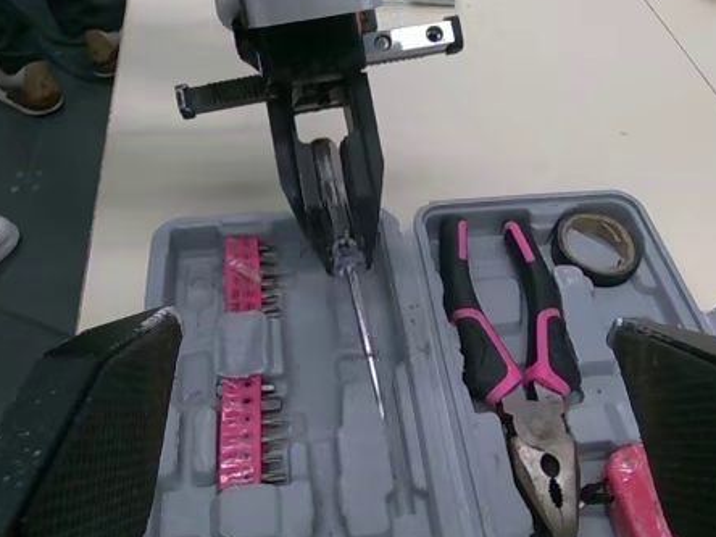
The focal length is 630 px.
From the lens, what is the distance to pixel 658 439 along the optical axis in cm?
8.9

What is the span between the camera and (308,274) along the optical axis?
0.305 metres

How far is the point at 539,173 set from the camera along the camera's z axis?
1.180 ft

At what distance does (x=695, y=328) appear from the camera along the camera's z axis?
0.275 m

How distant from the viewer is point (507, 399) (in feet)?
0.837

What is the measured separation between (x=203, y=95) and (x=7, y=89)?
1.526 m

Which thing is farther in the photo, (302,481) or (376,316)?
(376,316)

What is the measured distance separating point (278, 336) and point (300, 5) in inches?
5.59

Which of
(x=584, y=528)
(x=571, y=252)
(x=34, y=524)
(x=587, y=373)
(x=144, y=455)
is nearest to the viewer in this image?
(x=34, y=524)

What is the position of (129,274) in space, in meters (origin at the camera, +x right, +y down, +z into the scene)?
(-0.115, 0.003, 0.317)

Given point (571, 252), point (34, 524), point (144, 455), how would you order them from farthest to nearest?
1. point (571, 252)
2. point (144, 455)
3. point (34, 524)

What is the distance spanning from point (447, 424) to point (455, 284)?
0.068m

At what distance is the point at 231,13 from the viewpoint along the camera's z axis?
222 mm

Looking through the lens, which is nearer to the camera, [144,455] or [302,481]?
[144,455]

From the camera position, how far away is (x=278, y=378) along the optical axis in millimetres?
267

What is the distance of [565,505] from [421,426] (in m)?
0.060

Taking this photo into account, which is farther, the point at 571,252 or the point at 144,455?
the point at 571,252

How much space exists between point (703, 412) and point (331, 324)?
21.6 centimetres

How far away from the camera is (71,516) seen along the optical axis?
0.062m

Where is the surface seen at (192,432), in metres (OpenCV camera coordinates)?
(-0.067, 0.067, 0.253)

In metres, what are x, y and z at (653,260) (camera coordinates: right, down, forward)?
(0.142, -0.004, 0.302)

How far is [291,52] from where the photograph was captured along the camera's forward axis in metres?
0.224

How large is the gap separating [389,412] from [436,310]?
5.1 cm
